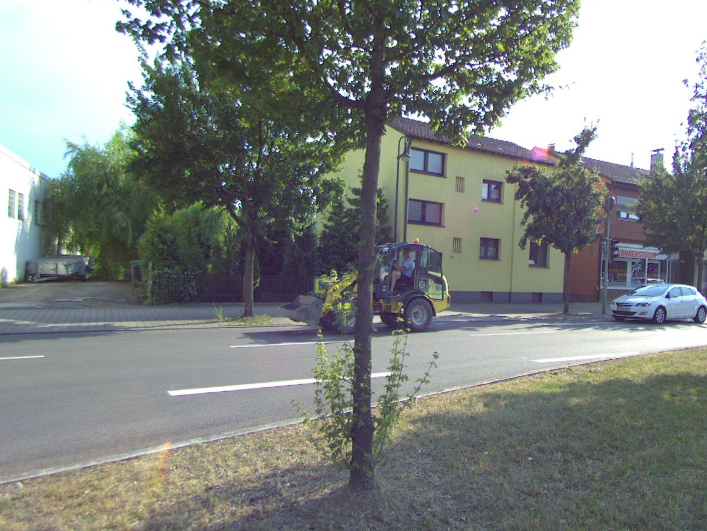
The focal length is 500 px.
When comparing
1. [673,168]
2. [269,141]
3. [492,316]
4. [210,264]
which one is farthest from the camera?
[673,168]

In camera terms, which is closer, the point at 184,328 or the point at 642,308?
the point at 184,328

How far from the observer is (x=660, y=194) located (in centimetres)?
2429

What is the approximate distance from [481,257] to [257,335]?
1553 centimetres

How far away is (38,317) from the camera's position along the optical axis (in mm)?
13109

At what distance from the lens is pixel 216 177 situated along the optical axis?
1381 cm

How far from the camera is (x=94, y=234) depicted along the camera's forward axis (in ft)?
82.6

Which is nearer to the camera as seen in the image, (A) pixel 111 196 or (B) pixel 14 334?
(B) pixel 14 334

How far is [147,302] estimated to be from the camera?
56.2 ft

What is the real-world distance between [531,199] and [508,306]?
470cm

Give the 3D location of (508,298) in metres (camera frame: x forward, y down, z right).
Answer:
(24.91, 1.59, 7.92)

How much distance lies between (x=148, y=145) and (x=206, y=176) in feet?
5.22

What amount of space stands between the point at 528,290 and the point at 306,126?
24375 millimetres

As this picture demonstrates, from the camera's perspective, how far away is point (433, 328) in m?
13.1

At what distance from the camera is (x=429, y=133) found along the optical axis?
3.34 metres

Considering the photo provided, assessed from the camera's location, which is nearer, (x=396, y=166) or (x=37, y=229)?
(x=396, y=166)

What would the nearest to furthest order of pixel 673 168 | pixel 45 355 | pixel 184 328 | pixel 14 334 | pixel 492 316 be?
pixel 45 355, pixel 14 334, pixel 184 328, pixel 492 316, pixel 673 168

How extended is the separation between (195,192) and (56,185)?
12953 mm

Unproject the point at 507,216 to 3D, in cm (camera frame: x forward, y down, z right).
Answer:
(2485, -241, 784)

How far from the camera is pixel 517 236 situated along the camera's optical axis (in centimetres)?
2114

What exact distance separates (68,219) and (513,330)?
20.6m

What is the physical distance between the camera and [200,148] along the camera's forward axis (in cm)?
1355

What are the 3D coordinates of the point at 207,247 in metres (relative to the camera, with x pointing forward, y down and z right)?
(23.61, -0.82, -6.69)
